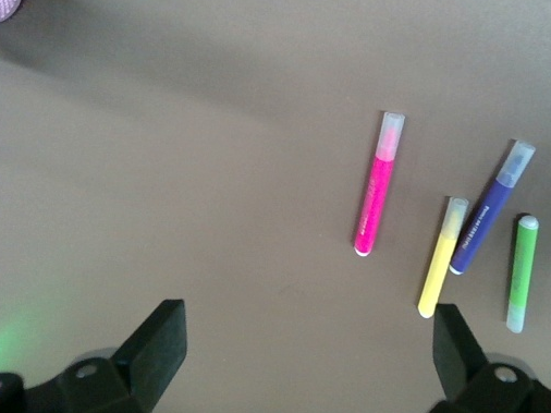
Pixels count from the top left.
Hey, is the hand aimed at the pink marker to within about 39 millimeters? no
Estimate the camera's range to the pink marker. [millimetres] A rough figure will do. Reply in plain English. The camera depth at the pink marker is 337 millimeters.
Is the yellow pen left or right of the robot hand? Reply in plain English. To grasp the yellow pen, the jaws have to slide right.
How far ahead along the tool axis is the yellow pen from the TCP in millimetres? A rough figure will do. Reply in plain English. The axial distance from the jaws to the yellow pen is 204 millimeters.
